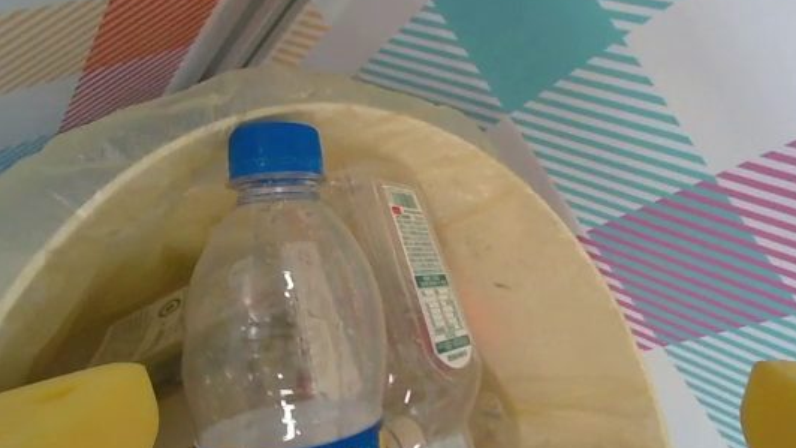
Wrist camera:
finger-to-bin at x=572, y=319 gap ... 20.5 cm
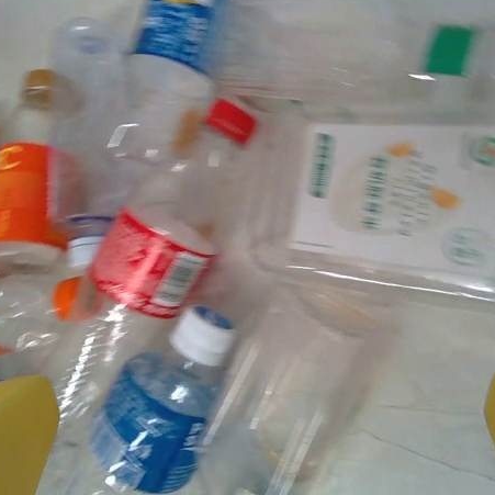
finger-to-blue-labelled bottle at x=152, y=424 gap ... 14.2 cm
